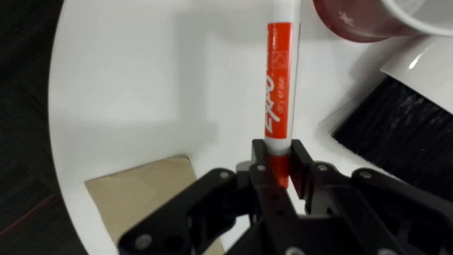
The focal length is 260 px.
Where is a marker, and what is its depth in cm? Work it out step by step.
Pixel: (279, 81)
Opposite edges: (265, 93), (294, 94)
Size in the image = sqrt((294 - 265)**2 + (94 - 93)**2) = 29 px
Actual size ~ 1.6 cm
Depth = focal length * actual size / size in the image = 260 * 1.6 / 29 = 14.3 cm
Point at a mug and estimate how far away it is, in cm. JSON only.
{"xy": [354, 21], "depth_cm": 16.8}
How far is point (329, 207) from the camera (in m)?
0.10
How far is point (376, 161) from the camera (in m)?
0.22
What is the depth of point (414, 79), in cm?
19.9
